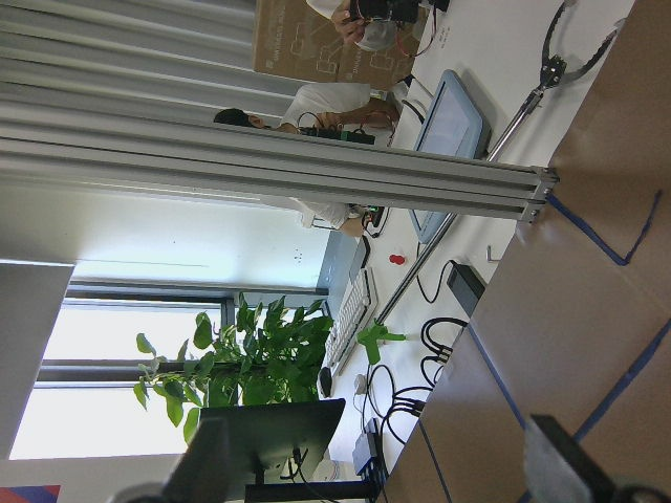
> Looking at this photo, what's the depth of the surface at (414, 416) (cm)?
Around 100.6 centimetres
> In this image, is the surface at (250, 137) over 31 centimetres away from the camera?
Yes
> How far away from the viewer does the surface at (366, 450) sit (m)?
Around 1.250 metres
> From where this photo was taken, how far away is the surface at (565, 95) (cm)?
Around 68.3 centimetres
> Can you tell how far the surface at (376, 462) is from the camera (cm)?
Around 118.1 centimetres
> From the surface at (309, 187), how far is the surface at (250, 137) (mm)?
Around 81 millimetres
